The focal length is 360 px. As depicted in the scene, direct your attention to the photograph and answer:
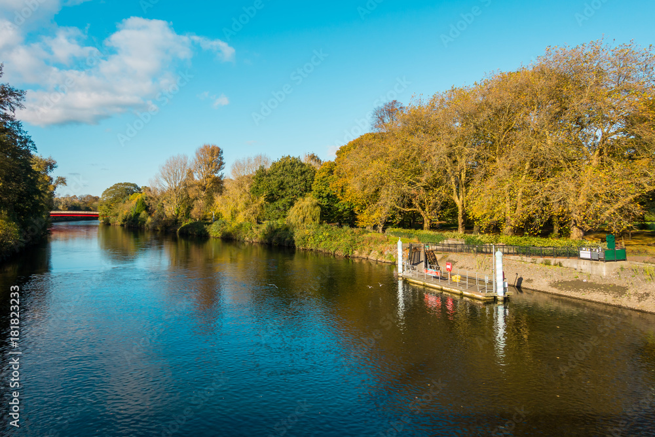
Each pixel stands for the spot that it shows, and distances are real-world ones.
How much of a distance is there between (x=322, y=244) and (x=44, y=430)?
44.2 m

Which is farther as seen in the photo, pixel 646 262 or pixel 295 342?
pixel 646 262

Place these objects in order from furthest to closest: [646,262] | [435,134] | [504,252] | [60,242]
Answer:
[60,242], [435,134], [504,252], [646,262]

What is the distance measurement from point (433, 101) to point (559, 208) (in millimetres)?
20091

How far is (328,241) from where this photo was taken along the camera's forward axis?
54344 millimetres

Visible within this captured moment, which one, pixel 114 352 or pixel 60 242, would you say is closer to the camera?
pixel 114 352

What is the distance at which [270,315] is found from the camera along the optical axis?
926 inches

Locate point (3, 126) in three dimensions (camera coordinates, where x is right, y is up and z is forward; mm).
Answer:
(-33819, 9575, 37969)

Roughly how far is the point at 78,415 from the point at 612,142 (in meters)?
40.5

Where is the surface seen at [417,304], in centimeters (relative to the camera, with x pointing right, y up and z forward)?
(637, -612, 2573)

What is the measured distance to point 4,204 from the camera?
41.7m

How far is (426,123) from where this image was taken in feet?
144

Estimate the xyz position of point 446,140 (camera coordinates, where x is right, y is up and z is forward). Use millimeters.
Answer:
(12954, 8493, 39625)

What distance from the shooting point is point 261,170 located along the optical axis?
7331 cm

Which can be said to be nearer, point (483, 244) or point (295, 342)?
point (295, 342)

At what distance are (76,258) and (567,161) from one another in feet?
181

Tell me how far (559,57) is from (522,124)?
6257 millimetres

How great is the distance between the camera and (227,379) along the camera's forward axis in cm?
1482

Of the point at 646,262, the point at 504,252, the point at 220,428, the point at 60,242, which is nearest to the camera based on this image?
the point at 220,428

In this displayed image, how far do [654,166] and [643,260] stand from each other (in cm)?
826

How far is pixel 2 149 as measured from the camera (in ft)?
122

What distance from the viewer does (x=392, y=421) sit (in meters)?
12.0

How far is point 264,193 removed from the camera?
70938 millimetres
